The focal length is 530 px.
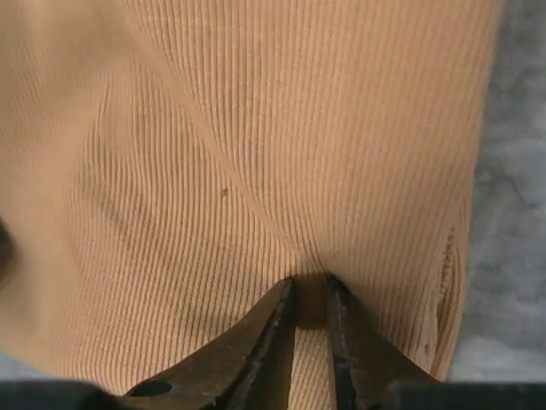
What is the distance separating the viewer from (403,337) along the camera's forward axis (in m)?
0.13

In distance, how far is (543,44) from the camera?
0.11 meters

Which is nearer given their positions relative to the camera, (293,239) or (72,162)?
(293,239)

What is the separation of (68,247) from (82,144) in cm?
3.6

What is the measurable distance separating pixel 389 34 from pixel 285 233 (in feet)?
0.19

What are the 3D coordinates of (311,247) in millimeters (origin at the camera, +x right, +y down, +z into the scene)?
(10, 11, 136)

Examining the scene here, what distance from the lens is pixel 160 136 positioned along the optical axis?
0.15 metres

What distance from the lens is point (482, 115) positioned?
0.389ft

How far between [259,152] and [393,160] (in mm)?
34

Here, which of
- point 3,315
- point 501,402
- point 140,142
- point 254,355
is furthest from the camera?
point 3,315

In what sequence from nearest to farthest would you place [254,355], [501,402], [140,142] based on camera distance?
[501,402]
[254,355]
[140,142]

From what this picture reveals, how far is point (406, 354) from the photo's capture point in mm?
131

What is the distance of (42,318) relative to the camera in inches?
7.59

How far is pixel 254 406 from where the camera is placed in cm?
7.9

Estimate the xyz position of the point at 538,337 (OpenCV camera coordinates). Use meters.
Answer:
(0.070, 0.035, 0.131)

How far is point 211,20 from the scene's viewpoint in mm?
125

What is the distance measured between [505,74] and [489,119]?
0.035 ft

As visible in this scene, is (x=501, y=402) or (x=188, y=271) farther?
(x=188, y=271)

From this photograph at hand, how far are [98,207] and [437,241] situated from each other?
3.98 inches

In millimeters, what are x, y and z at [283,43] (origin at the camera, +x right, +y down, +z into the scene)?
(3, -37, 121)

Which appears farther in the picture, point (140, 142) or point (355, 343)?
point (140, 142)

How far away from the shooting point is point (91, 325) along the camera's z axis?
17.9 centimetres

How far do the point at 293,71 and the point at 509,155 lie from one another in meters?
0.05
